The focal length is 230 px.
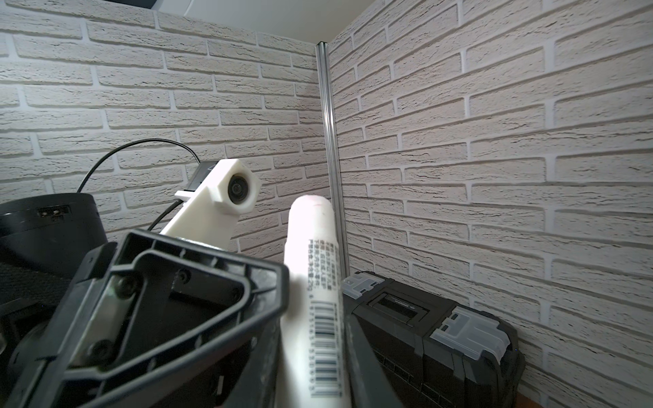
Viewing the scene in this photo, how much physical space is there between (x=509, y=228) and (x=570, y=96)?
24.6cm

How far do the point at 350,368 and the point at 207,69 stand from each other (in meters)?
0.805

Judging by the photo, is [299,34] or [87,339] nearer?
[87,339]

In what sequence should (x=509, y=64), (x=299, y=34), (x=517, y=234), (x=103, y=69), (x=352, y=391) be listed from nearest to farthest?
1. (x=352, y=391)
2. (x=509, y=64)
3. (x=517, y=234)
4. (x=103, y=69)
5. (x=299, y=34)

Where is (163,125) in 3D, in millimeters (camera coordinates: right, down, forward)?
(-416, -191, 629)

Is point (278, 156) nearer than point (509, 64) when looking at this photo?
No

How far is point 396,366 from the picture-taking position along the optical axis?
19.06 inches

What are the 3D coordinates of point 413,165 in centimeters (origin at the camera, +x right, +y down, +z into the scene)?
(28.4, -9.3, 66.1)

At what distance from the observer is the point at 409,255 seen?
72.9 centimetres

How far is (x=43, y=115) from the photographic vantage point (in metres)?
0.507

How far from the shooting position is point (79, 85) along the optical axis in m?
0.536

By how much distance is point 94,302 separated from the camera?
8.5 centimetres

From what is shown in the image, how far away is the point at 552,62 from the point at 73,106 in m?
0.985

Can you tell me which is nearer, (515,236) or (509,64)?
(509,64)

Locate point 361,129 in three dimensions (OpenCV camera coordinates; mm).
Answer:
(164, -233, 809)

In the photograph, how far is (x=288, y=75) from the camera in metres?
0.825

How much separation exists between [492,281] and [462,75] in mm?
448

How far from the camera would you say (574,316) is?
0.427m

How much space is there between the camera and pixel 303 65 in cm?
85.8

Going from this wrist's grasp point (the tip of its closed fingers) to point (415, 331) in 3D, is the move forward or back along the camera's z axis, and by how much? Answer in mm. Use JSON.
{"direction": "forward", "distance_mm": 379}

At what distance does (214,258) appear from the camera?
94 millimetres

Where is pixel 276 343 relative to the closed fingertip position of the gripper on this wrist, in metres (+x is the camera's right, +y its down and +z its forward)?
(-0.013, -0.006, -0.019)

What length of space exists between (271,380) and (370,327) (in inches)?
21.39

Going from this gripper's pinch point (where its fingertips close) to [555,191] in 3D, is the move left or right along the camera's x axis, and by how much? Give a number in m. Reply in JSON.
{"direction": "right", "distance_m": 0.446}

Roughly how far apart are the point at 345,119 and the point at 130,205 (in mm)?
721

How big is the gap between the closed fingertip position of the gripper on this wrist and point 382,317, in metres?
0.511

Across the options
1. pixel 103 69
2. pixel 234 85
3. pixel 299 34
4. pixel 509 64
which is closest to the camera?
pixel 509 64
